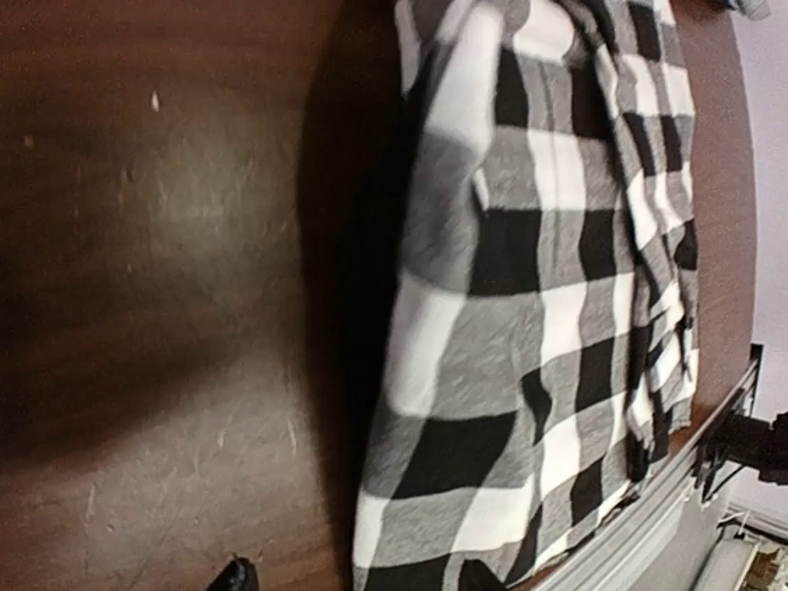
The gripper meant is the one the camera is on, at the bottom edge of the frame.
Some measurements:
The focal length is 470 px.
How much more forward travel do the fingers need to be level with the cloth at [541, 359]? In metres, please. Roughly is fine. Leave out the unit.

0.13

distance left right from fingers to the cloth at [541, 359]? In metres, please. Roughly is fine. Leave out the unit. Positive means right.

0.09

